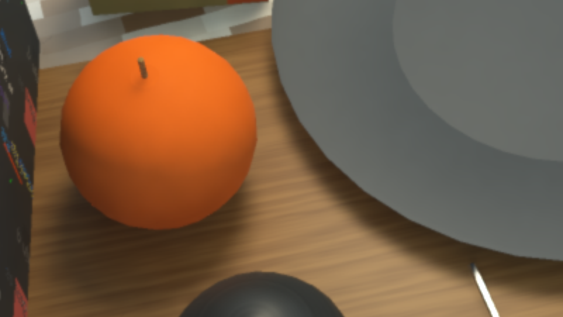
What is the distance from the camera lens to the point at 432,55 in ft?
1.874

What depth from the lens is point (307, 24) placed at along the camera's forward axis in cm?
57.5

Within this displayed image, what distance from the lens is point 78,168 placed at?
0.494 metres

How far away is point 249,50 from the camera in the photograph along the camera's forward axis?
58.6 cm

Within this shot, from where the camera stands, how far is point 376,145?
534mm

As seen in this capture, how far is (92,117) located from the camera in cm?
48.5
